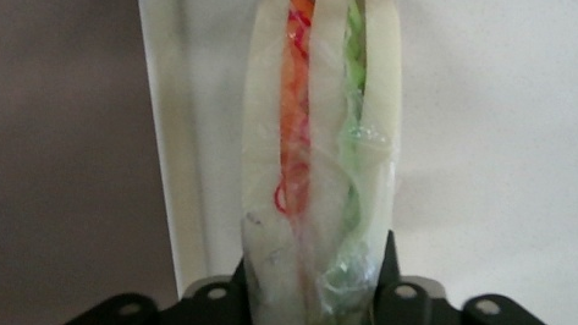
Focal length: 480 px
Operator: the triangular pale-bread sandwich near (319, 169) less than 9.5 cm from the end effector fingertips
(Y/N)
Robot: Y.
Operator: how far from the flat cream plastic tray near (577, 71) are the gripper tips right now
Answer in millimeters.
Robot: 125 mm.
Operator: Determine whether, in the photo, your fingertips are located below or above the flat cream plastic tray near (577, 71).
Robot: Below.
